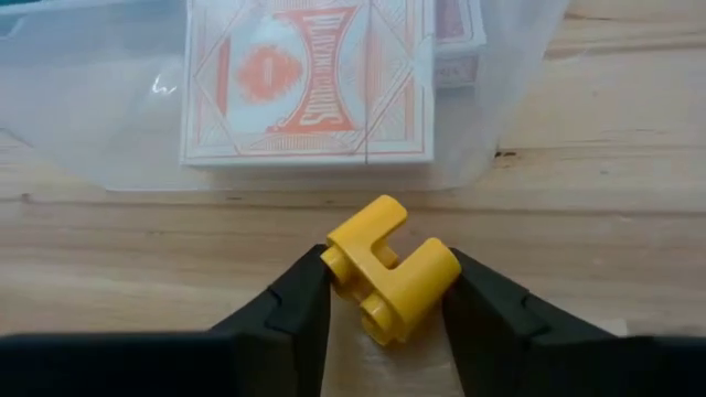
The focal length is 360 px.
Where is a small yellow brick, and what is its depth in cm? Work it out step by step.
Location: (388, 267)
Edges: (353, 216), (426, 314)
Span in pixels = √((426 - 353)² + (314 - 216)²) = 122 px
Actual span ≈ 3.0 cm
Depth = focal length × actual span / span in pixels = 360 × 3.0 / 122 = 8.9 cm
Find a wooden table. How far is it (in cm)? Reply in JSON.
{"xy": [573, 237], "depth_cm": 11.4}
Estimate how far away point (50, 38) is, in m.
0.237
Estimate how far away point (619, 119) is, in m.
0.134
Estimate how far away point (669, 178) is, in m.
0.119
